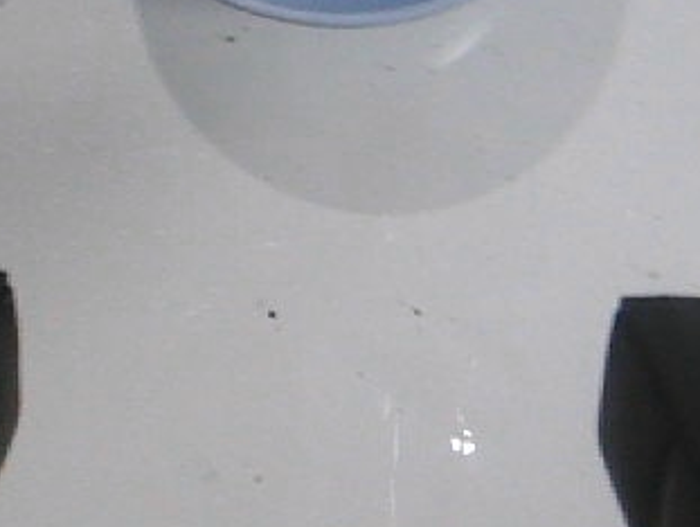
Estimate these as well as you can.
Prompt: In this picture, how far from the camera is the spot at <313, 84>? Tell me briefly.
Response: It's 0.297 meters away.

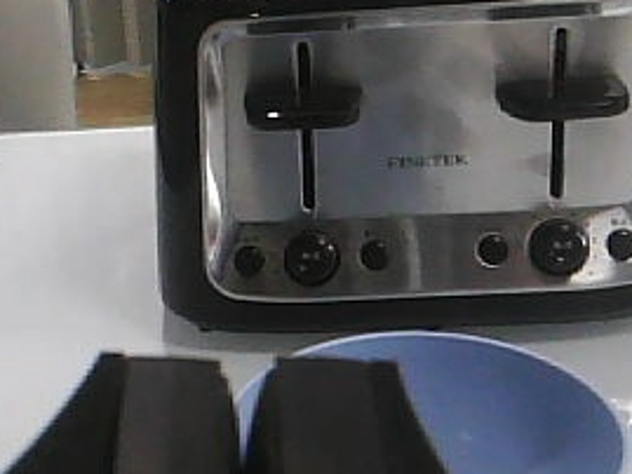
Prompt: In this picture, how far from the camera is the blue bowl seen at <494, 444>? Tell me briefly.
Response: It's 0.445 meters away.

